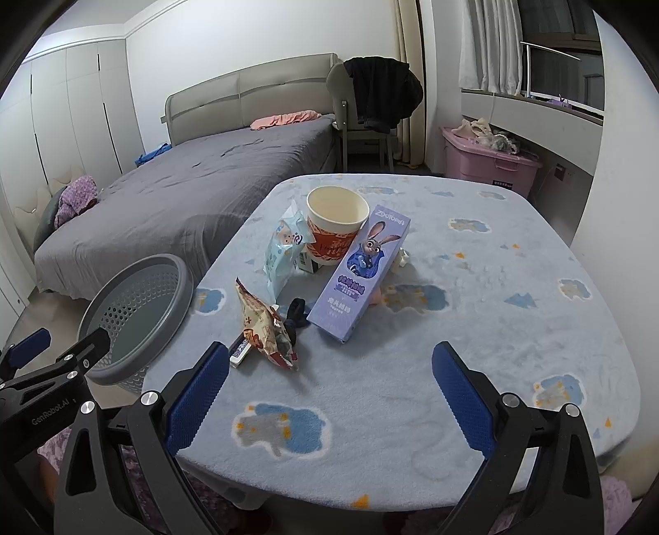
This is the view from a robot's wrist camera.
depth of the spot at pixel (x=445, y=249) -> 37.3 centimeters
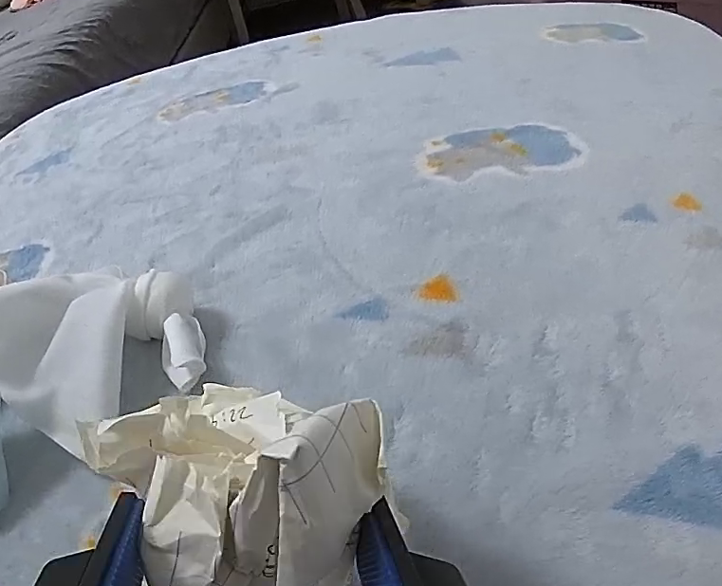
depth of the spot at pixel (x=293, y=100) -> 38.6 centimeters
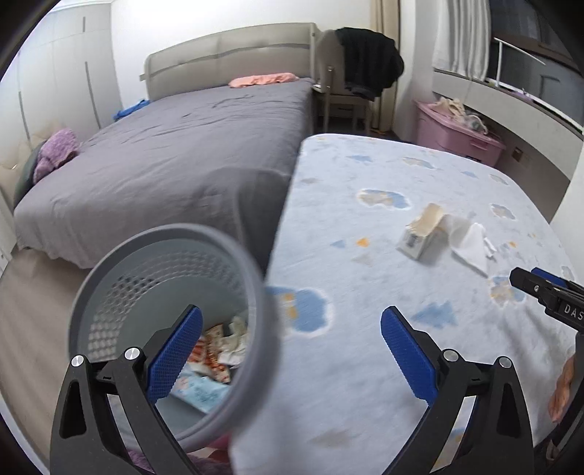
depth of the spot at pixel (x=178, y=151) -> 40.7 centimeters
